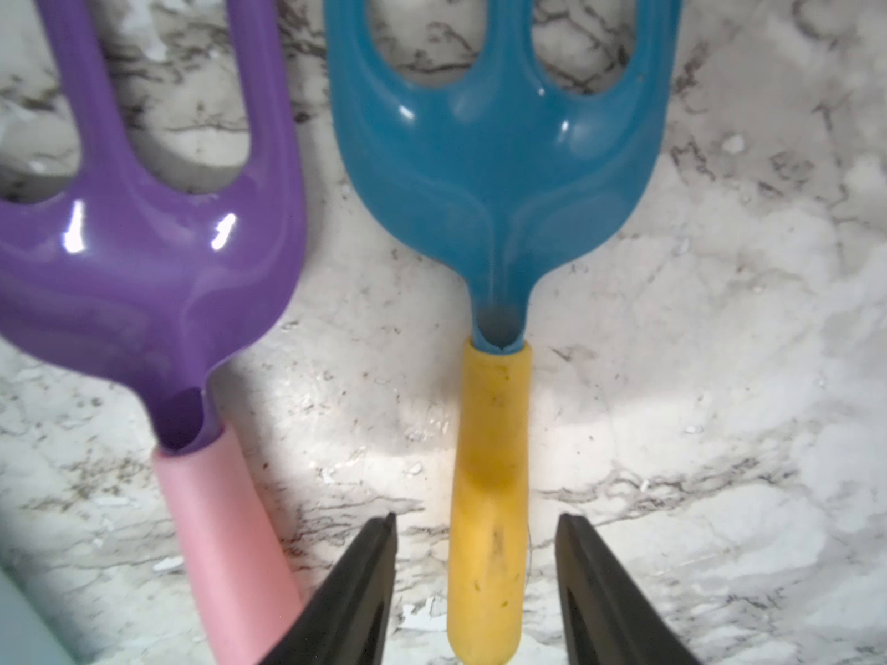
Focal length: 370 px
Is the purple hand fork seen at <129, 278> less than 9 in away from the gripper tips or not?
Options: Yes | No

Yes

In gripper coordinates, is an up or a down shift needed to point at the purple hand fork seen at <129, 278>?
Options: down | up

up

